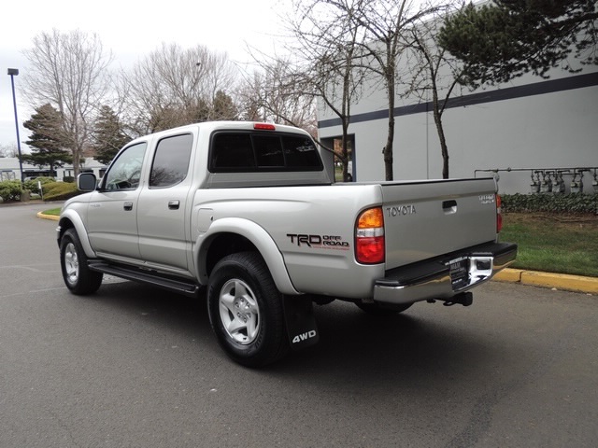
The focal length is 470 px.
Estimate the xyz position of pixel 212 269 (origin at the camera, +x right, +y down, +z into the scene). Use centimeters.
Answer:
(-78, 41, 427)

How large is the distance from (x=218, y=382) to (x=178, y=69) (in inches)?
844

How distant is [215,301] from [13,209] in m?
25.3

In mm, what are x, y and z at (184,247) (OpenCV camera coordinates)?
(-1050, 219, 4320)

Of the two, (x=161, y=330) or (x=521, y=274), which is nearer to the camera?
(x=161, y=330)

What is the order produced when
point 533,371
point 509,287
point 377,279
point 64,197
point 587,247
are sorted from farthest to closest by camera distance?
point 64,197 → point 587,247 → point 509,287 → point 533,371 → point 377,279

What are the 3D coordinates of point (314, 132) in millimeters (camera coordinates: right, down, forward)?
(960, -5728, 29297)

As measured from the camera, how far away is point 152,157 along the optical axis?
16.3ft

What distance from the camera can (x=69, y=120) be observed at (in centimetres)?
2783

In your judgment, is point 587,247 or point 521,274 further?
point 587,247

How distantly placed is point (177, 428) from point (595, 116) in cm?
1259

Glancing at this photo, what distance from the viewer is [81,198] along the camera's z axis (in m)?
6.09

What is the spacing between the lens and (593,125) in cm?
1177

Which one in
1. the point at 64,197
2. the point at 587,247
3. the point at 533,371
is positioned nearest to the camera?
the point at 533,371

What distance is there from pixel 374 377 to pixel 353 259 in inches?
44.2

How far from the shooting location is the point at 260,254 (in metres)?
3.74

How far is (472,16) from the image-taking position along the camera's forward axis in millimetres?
9320

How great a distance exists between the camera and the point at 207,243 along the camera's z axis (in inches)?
158

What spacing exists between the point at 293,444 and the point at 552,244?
6736 millimetres

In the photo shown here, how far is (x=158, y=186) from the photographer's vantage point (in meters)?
4.77

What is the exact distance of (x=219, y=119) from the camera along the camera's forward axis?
18.4 m

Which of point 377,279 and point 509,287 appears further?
point 509,287

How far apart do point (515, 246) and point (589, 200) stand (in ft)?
27.0
